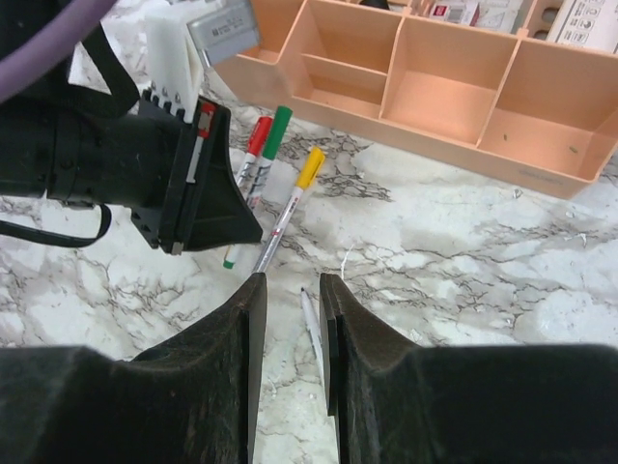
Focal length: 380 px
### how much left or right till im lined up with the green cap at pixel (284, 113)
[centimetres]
Left 1.0 centimeters

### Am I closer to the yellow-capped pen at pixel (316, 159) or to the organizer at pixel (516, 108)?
The yellow-capped pen

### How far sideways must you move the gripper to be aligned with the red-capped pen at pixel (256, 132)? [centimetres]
Left 4.3 centimeters

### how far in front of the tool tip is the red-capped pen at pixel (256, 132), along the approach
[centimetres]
~23.2 centimeters

